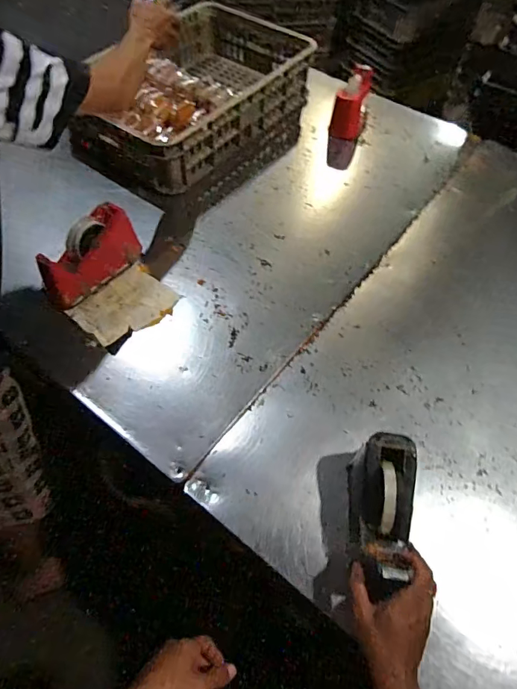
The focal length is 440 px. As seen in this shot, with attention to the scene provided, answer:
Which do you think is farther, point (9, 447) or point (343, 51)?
point (343, 51)

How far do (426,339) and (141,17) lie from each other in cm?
85.1

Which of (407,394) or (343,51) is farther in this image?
(343,51)

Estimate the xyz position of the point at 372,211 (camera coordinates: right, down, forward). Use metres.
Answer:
(0.265, -0.312, 1.039)

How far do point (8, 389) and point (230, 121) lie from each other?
2.516 ft

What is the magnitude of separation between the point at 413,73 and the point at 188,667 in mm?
2693

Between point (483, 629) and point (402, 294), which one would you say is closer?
point (483, 629)

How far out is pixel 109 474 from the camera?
108.6cm

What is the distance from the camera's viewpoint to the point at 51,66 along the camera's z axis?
0.706 meters

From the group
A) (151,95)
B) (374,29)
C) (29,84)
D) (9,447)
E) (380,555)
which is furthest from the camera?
(374,29)

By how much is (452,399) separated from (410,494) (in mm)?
245

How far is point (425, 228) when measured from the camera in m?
1.015

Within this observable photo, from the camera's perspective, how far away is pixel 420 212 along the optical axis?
1.042 m

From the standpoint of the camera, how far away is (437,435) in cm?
74.4

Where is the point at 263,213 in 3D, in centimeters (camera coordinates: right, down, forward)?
(1.2, -30.1, 102.1)

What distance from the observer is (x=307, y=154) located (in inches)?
44.81

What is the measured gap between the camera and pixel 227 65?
1339mm

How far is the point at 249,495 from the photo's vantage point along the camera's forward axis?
2.265ft

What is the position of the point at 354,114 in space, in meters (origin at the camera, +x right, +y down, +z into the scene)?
(0.247, -0.596, 1.150)

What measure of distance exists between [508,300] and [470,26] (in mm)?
2005

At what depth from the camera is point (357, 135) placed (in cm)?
117.2

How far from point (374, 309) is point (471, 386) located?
228 mm

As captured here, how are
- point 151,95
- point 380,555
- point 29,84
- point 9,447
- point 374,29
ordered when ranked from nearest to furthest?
point 380,555 → point 29,84 → point 9,447 → point 151,95 → point 374,29
